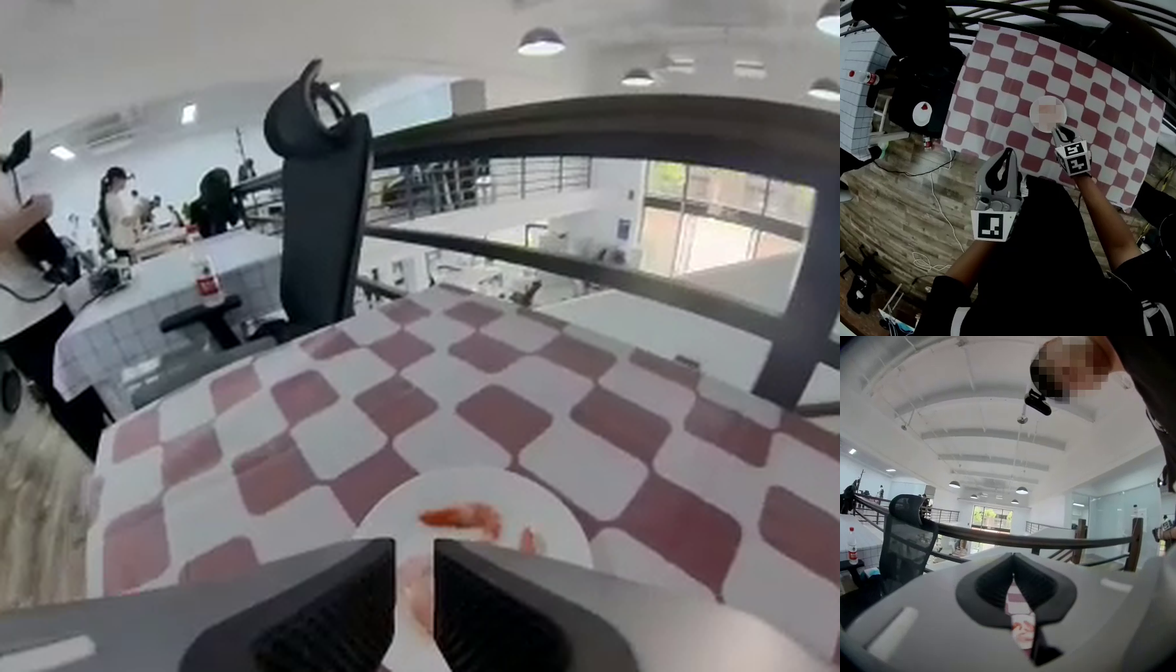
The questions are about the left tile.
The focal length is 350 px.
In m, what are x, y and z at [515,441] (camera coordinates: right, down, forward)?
(0.081, 0.089, 0.279)

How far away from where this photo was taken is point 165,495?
25.6cm

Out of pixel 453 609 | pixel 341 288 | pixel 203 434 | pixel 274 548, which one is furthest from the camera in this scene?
pixel 341 288

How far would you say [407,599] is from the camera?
0.174 m

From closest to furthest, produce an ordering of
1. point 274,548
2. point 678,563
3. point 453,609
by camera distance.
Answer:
1. point 453,609
2. point 678,563
3. point 274,548

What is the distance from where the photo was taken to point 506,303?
0.526m

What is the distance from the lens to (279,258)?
1.051 m

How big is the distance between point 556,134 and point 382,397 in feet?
1.348

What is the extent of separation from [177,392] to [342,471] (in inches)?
11.71

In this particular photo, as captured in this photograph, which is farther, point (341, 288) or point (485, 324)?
point (341, 288)

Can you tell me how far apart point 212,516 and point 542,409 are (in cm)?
30.6

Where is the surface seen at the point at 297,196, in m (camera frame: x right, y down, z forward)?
(-0.299, -0.347, 0.803)

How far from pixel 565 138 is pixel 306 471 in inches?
19.67

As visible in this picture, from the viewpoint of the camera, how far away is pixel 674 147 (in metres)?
0.317

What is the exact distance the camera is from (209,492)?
10.27 inches

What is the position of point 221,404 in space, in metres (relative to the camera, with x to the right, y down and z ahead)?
(-0.237, 0.079, 0.375)

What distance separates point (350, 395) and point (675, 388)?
0.342m

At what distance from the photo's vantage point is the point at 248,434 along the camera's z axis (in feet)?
1.067

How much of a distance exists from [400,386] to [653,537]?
268 millimetres

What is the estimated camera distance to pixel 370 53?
3634mm

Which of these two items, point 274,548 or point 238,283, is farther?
point 238,283

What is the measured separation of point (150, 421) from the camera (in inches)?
14.15

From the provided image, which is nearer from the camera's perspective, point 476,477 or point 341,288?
point 476,477
